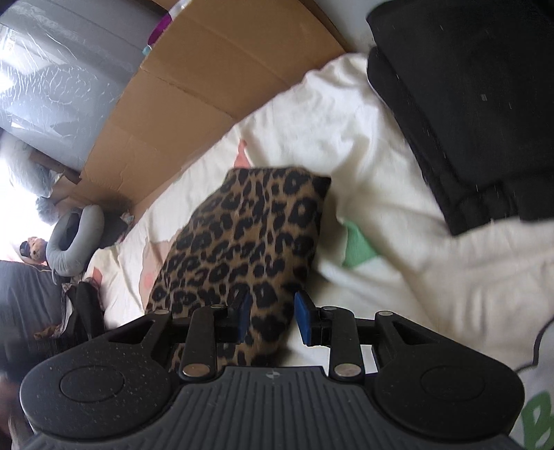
Operator: Which object, the spot at pixel (104,277) or the spot at pixel (443,207), has more distance to the camera? Tell me briefly.
Robot: My answer is the spot at pixel (104,277).
Operator: In this picture, how far from the camera is the spot at pixel (239,227)? Tell me briefly.
Robot: The camera is 25.5 centimetres from the spot at pixel (239,227).
Operator: The spot at pixel (109,263): how much farther than the spot at pixel (265,149)? Tell me briefly.
Robot: Just about 28.2 centimetres.
